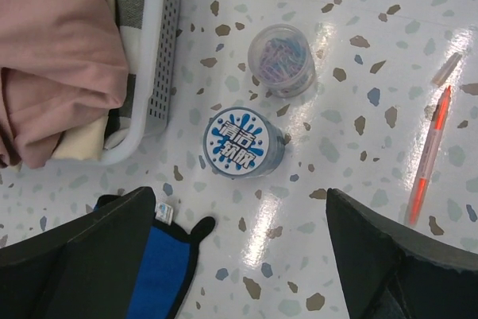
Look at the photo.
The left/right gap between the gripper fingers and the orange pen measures 18.0 centimeters right.
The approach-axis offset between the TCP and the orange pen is 11.7 centimeters.
